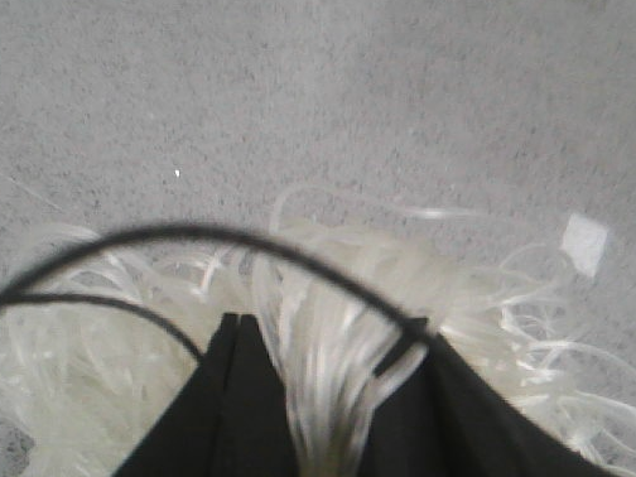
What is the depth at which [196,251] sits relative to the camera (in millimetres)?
362

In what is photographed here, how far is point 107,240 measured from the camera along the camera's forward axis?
356 mm

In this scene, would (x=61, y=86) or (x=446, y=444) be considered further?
(x=61, y=86)

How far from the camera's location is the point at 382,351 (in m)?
0.099

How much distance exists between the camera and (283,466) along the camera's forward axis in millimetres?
78

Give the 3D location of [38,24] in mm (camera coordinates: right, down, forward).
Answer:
(-207, -158, 459)

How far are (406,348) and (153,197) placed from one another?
12.03 inches

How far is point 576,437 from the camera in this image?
9.10 inches

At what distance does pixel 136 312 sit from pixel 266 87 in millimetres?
308

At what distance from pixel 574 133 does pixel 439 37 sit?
0.438 ft

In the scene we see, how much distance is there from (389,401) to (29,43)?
1.466 feet

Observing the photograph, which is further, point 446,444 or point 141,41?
point 141,41

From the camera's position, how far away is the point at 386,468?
3.19 inches

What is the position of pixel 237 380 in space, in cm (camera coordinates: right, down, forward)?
(-1.2, 2.1, 9.4)

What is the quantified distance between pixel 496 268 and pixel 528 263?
21mm

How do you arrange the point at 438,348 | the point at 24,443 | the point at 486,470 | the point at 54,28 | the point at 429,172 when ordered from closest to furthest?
1. the point at 486,470
2. the point at 438,348
3. the point at 24,443
4. the point at 429,172
5. the point at 54,28

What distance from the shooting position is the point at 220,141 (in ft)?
1.351

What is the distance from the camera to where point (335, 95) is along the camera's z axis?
17.65 inches

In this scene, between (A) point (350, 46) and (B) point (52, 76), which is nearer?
(B) point (52, 76)

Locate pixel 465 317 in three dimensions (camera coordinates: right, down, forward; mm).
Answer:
(31, 17, 131)

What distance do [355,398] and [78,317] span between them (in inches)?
4.24

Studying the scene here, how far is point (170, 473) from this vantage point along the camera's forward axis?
0.234 feet

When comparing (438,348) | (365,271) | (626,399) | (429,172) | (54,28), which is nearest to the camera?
(438,348)
